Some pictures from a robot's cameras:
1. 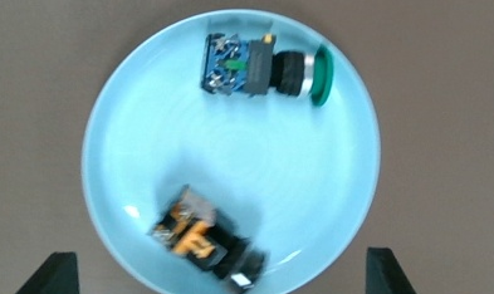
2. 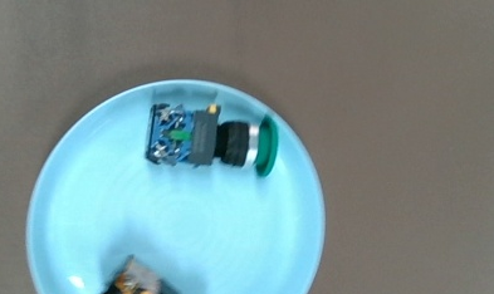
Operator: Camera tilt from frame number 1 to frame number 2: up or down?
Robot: Up.
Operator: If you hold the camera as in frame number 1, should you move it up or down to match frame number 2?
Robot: Up.
